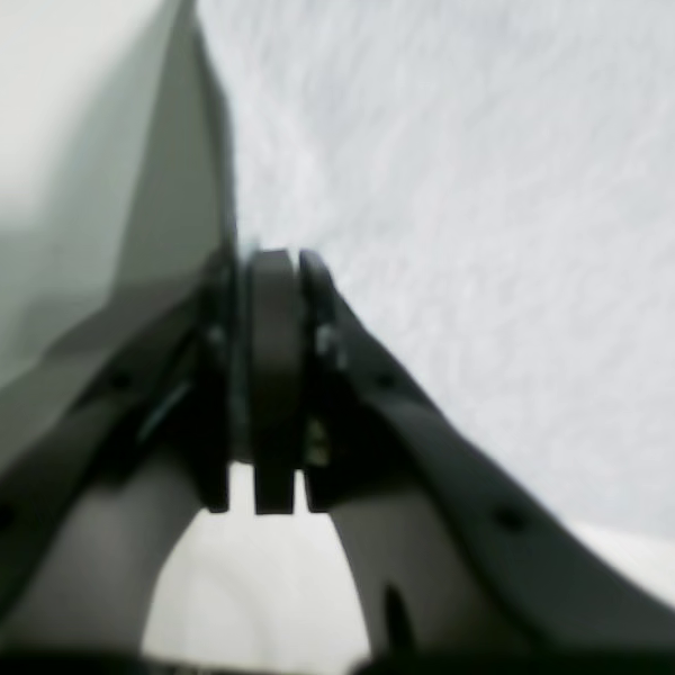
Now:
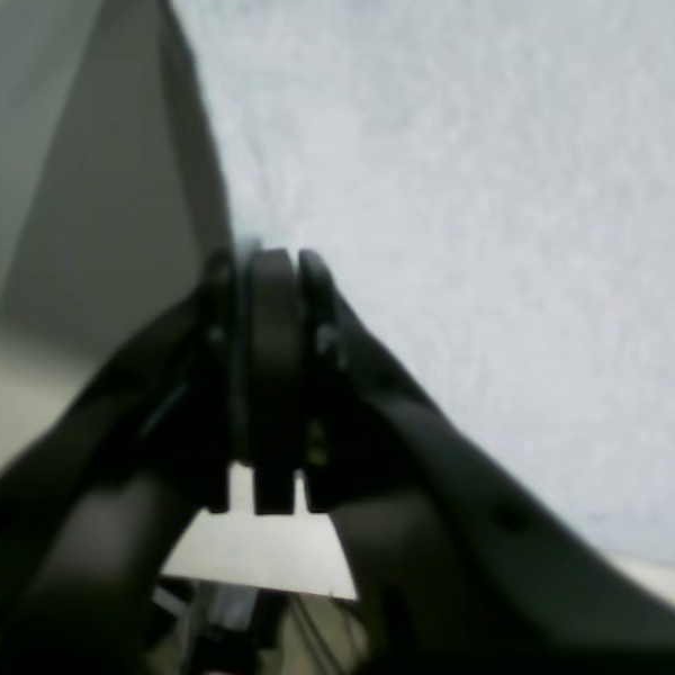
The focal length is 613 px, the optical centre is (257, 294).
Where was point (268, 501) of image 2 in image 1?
on the gripper
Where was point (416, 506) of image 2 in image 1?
on the gripper
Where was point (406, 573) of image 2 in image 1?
on the gripper
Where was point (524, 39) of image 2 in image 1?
out of view
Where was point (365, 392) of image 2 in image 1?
on the gripper
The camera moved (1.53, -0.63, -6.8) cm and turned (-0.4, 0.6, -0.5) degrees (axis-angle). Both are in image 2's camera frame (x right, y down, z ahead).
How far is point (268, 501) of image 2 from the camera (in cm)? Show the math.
Same point in image 1: it moves with the camera, so can't triangulate
Estimated depth ~ 9.9 cm
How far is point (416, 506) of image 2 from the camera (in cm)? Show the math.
Same point in image 1: it moves with the camera, so can't triangulate
Estimated depth ~ 6.8 cm
